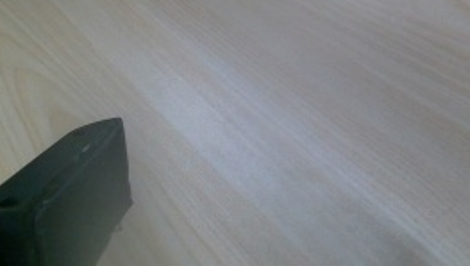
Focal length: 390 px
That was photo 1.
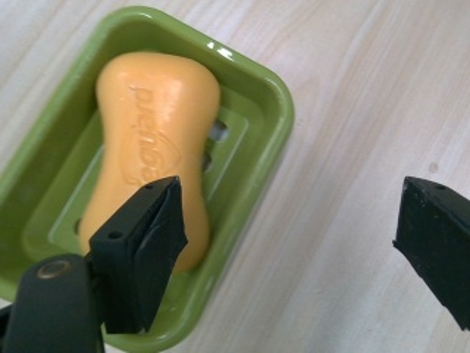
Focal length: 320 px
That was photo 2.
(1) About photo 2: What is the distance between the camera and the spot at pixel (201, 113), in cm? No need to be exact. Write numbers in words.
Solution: Thirteen centimetres.
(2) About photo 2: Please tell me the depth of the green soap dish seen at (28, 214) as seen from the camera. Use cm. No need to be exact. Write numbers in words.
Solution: Fourteen centimetres.
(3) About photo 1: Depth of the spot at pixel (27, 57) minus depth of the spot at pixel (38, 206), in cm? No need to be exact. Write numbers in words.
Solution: Sixteen centimetres.
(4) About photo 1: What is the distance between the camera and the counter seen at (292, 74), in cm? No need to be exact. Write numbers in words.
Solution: Eighteen centimetres.
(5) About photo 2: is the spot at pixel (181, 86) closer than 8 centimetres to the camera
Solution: No.
